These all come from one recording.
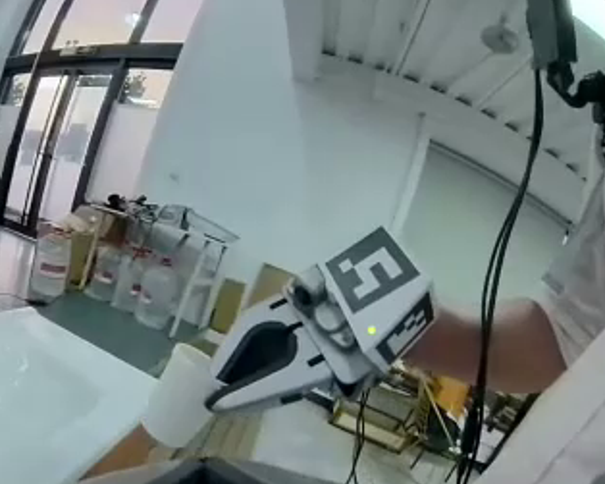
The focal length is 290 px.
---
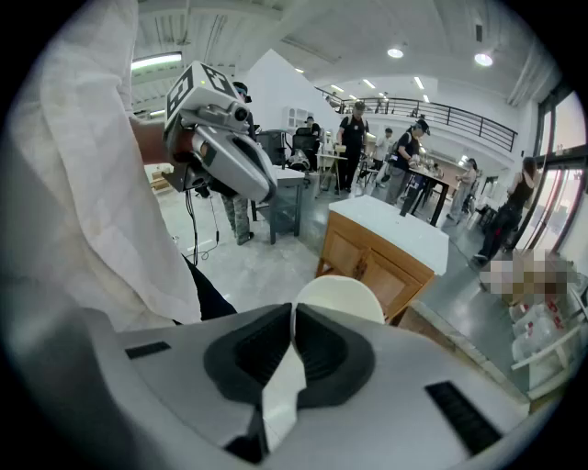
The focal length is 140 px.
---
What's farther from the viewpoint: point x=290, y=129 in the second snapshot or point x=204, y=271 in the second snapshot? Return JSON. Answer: {"result": "point x=290, y=129 in the second snapshot"}
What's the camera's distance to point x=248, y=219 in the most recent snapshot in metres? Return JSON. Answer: {"result_m": 1.49}
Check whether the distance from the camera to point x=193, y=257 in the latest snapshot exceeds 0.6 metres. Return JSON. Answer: {"result": true}
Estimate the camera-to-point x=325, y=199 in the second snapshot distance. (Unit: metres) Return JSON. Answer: {"result_m": 2.28}
